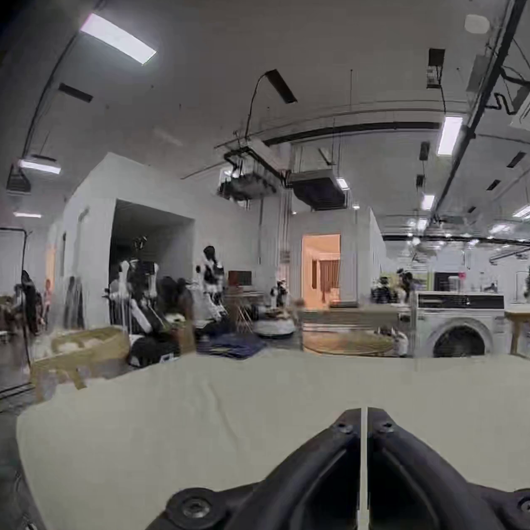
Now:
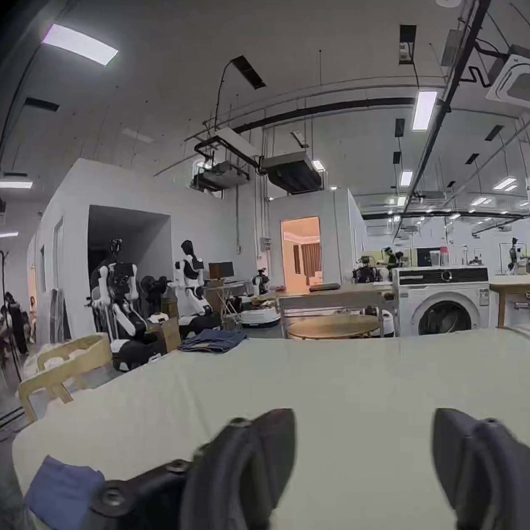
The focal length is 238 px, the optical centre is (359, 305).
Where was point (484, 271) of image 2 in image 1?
[500, 298]
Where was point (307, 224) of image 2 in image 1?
[328, 240]
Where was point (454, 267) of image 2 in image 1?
[472, 293]
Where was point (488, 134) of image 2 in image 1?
[510, 161]
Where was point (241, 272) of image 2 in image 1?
[259, 282]
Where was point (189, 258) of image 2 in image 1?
[210, 263]
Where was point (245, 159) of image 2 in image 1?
[273, 171]
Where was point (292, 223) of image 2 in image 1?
[314, 238]
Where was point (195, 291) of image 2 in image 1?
[213, 296]
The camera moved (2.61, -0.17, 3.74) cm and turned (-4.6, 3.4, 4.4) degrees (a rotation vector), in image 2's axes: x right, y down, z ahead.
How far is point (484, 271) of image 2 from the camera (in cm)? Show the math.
Same point in image 1: (500, 298)
Lens distortion: too large to triangulate
Depth ≈ 134.5 cm
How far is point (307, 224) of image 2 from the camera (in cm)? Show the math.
Same point in image 1: (328, 240)
Lens distortion: small
Without the rotation = (328, 240) rotated by (4.6, -3.4, -4.4) degrees = (307, 221)
Shift in y = 221 - 224 = -3 px, too small to triangulate
Depth ≈ 649.0 cm
